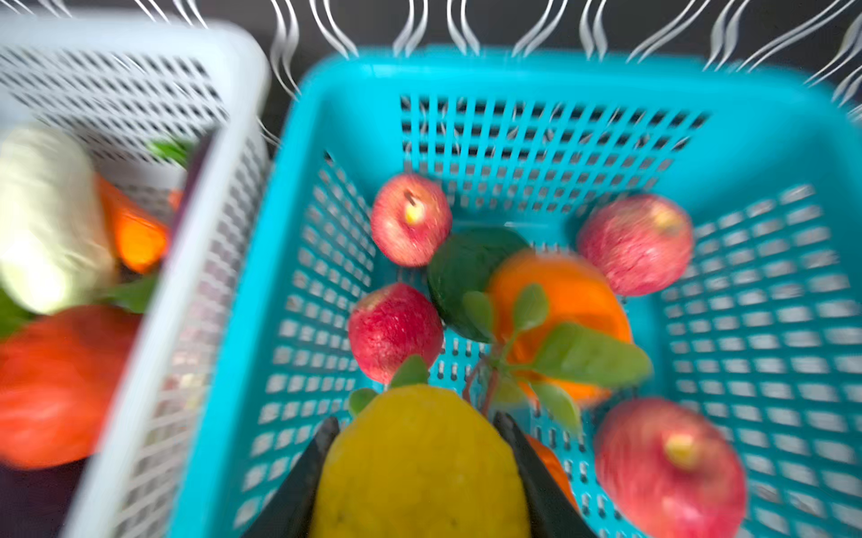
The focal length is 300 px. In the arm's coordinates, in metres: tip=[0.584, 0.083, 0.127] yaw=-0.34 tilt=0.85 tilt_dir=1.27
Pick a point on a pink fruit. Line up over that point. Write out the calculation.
Pink fruit: pixel (669, 467)
Where the gripper would land: (412, 432)
Gap right in the image ≈ 0.117 m
Gap up in the image ≈ -0.020 m
Image right, in the arm's axes = (cos(yaw), sin(yaw)) = (cos(-0.34), sin(-0.34)) = (0.943, -0.333)
Image up, in the arm's axes = (-sin(yaw), cos(yaw)) = (0.333, 0.943)
Move = gap right · image right + gap up · image up = 0.117 · (0.943, -0.333) + (-0.020) · (0.333, 0.943) = (0.104, -0.058) m
New position = tip + move = (0.584, 0.083) + (0.104, -0.058) = (0.688, 0.025) m
Distance to move = √(0.104² + (-0.058)²) = 0.119 m
Lined up already (within 0.02 m)? 0.119 ≥ 0.02, so no
